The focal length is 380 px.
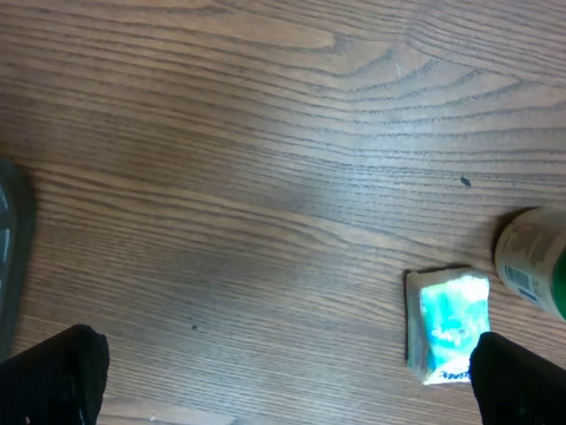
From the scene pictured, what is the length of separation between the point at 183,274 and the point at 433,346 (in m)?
0.18

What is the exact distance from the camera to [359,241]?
271mm

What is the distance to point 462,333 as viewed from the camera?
24.9 centimetres

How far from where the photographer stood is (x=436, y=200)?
0.27 meters

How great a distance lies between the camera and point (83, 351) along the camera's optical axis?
88 millimetres

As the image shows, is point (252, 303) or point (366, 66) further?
point (252, 303)

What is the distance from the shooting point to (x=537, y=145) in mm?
264

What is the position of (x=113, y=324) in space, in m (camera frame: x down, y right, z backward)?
(0.081, -0.122, -0.277)

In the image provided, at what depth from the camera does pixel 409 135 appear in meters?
0.26

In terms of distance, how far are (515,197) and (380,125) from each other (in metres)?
0.11

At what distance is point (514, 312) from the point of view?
0.28 metres

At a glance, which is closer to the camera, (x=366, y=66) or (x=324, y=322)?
(x=366, y=66)

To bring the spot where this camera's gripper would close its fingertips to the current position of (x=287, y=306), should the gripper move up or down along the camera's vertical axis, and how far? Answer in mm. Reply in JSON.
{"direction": "down", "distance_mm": 34}

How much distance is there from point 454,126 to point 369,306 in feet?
0.46

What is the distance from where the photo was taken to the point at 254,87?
0.26 meters

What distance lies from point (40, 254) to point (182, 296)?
10.3 centimetres

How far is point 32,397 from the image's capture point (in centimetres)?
7.1

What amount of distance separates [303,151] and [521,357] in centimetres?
20.0

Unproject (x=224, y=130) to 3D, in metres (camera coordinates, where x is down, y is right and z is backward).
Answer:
(-0.055, -0.039, -0.258)

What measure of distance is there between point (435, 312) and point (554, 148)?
5.67 inches

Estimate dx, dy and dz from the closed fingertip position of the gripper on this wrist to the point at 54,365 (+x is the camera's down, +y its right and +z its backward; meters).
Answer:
(-0.003, -0.047, 0.017)

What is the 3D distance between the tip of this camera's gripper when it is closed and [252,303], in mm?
185

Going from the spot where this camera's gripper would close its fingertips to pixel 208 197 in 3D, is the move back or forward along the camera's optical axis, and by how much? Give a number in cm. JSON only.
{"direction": "forward", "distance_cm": 17.0}

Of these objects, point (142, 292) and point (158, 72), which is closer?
point (158, 72)

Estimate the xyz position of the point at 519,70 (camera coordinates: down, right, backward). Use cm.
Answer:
(-9.7, 16.1, -25.6)
